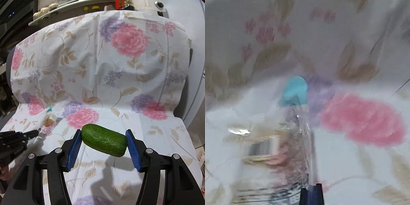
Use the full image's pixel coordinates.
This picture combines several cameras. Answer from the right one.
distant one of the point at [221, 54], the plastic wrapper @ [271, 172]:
point at [221, 54]
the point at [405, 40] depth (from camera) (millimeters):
278
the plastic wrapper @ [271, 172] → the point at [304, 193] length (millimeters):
76
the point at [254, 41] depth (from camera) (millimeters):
231
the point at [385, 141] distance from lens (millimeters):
217
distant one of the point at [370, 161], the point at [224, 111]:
point at [224, 111]
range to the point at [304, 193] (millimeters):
106
